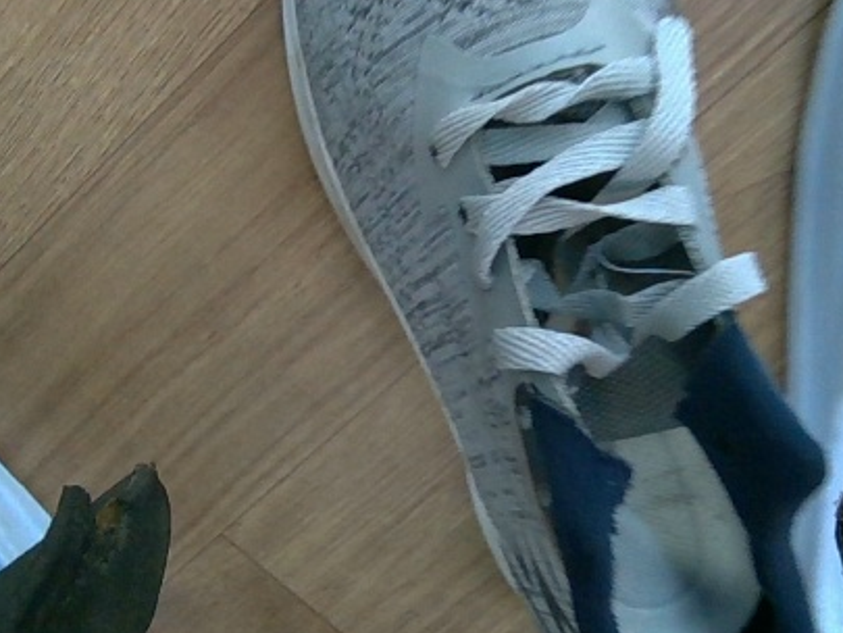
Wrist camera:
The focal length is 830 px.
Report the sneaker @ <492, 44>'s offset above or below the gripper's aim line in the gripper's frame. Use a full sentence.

According to the wrist camera, the sneaker @ <492, 44> sits relative to the claw's center line at 3.5 cm up.

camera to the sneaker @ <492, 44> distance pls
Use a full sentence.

The camera sees the sneaker @ <492, 44> at a depth of 16.0 cm.

